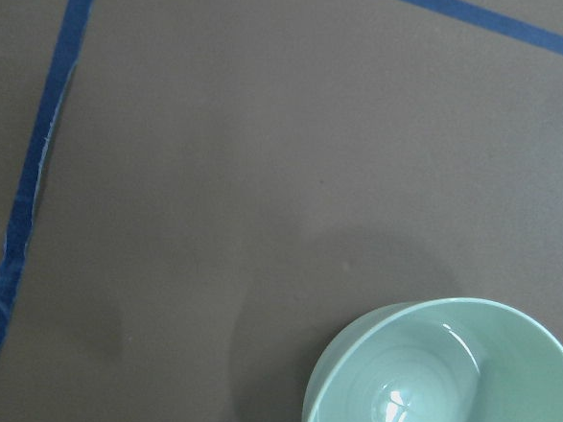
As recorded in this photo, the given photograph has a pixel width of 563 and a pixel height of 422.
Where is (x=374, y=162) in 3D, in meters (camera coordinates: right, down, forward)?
(0.044, -0.023, 0.210)

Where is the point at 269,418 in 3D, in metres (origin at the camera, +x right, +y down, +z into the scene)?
(-0.005, 0.093, 0.200)

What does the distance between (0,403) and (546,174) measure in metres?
0.271

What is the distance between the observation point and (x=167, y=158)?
0.194 m

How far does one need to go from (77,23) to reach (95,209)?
0.260ft

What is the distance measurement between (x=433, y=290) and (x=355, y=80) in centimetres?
10.7

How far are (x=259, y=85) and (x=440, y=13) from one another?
0.323ft

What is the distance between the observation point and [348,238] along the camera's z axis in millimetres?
208

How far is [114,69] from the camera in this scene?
0.626ft

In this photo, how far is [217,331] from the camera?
0.197 m

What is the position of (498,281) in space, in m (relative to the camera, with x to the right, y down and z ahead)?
(0.107, 0.035, 0.220)

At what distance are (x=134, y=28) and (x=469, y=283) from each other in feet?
0.638

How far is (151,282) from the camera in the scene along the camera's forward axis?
192 mm

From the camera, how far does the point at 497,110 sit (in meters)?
0.222

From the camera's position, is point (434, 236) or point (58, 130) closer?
point (58, 130)

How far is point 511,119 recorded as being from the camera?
0.732 ft

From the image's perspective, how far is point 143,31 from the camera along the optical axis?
0.634ft

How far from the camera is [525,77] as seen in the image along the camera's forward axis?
0.225 meters
